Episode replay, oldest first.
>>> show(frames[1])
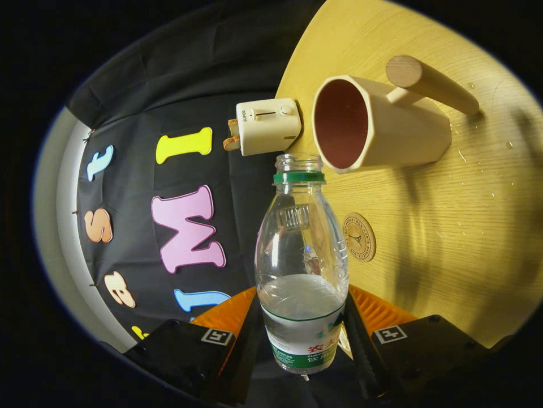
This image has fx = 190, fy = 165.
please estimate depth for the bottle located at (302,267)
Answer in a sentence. The camera is 0.096 m from the bottle located at (302,267).
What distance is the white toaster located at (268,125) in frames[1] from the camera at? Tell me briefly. Roughly 0.406 m.
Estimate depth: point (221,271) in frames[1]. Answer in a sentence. The camera is 0.670 m from point (221,271) in frames[1].
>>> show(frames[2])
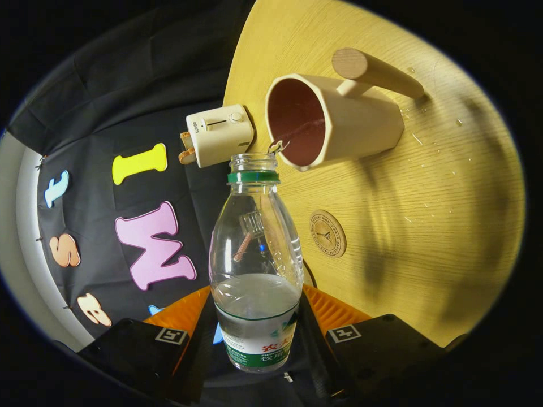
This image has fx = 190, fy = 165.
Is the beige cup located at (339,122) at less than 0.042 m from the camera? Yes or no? No
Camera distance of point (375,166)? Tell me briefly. Around 0.177 m.
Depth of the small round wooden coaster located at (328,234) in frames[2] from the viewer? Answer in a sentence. The camera is 0.299 m from the small round wooden coaster located at (328,234) in frames[2].
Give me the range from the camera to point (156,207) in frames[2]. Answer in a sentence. Point (156,207) in frames[2] sits about 0.634 m away.
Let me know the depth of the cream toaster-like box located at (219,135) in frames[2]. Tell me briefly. About 0.400 m from the camera.
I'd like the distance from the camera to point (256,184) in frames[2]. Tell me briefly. Roughly 0.102 m from the viewpoint.
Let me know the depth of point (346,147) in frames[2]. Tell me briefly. Close to 0.110 m.
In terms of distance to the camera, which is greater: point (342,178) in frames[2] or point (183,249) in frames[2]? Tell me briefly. Point (183,249) in frames[2], I'd say.
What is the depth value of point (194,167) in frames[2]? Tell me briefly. Depth: 0.706 m.
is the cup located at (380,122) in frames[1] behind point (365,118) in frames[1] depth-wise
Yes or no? No
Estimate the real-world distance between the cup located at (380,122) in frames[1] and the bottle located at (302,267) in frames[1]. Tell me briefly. ~0.101 m
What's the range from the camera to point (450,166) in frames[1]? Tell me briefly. Maybe 0.102 m.
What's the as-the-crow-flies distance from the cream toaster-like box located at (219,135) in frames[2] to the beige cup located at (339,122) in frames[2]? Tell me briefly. Somewhere around 0.373 m.
